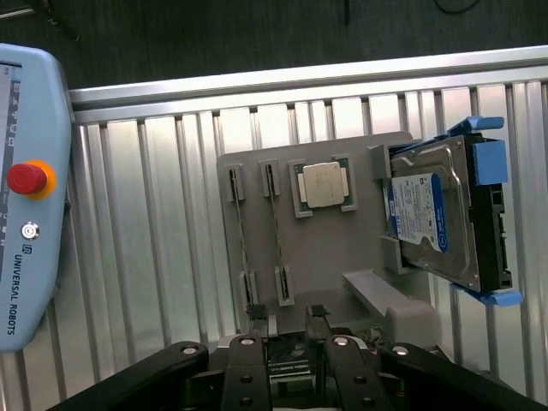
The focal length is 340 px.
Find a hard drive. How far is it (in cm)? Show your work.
Pixel: (443, 207)
Edges: (443, 138), (450, 280)
Span in pixels = √((450 - 443)² + (280 - 138)²) = 142 px
Physical span ≈ 10.1 cm
Depth = focal length · physical span / span in pixels = 340 · 10.1 / 142 = 24.2 cm
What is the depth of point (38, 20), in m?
1.17
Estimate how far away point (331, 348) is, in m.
0.11
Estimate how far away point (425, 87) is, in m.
0.36
